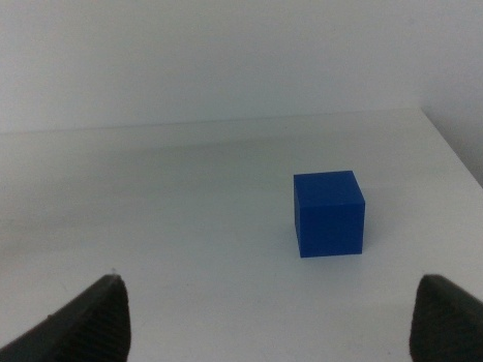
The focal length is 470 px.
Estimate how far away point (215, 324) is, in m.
0.329
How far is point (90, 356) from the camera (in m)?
0.094
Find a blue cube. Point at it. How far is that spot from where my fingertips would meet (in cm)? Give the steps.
Where the fingertips would meet: pixel (268, 314), depth ≈ 11.9 cm
Blue cube: pixel (330, 211), depth ≈ 35.8 cm
Ahead = object depth − fingertip depth = 35.8 − 11.9 = 23.9 cm
Right of the fingertips ≈ 6.3 cm
Down from the fingertips ≈ -1.4 cm
Straight-line distance = √(ahead² + right² + down²) = √(23.9² + 6.3² + (-1.4)²) = 24.8 cm
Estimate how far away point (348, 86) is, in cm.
60.9
